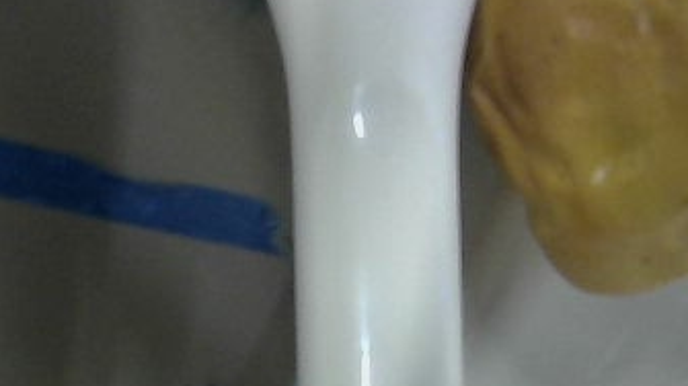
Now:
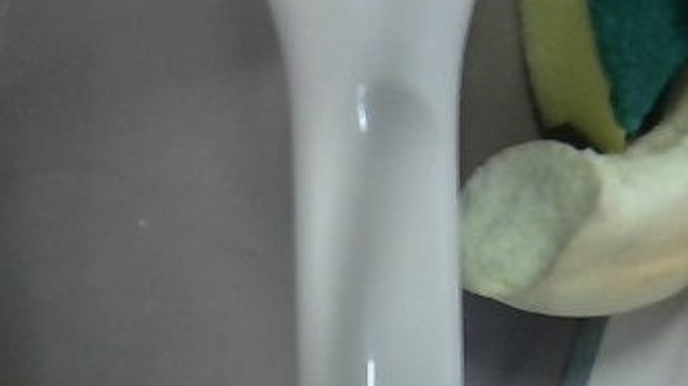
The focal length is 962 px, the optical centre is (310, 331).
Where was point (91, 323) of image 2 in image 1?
out of view
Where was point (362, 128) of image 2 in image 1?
moved
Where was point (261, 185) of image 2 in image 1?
out of view
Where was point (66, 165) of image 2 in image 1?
out of view
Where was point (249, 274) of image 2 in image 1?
out of view
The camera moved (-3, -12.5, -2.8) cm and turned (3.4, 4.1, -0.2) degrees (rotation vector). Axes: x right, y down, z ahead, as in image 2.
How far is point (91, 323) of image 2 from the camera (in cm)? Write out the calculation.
In image 1: out of view, so can't triangulate
Depth ≈ 17.4 cm
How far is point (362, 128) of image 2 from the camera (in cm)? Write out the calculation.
In image 1: it moved, so can't triangulate
Depth ≈ 13.4 cm
